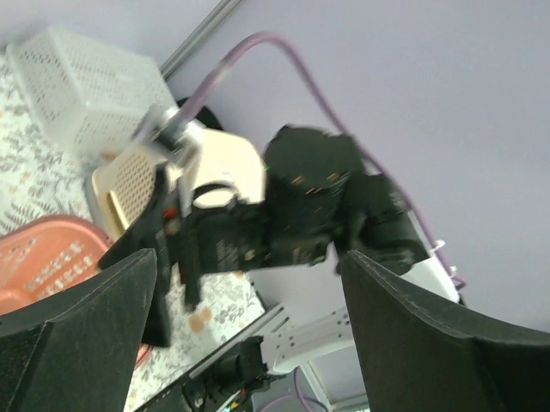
**Let me know whether the spot at x=262, y=114 is farther from the camera than 200 centimetres. True or false?**
false

**Depth to the spot at x=113, y=21, please.**
80.4 centimetres

**how much further is the spot at x=298, y=105 than the spot at x=191, y=267 from the cam**
64.2 centimetres

**The spot at x=11, y=107 or the spot at x=436, y=303: which one is farther away from the camera?**
the spot at x=11, y=107

**the depth at the spot at x=402, y=360?**
9.1 centimetres

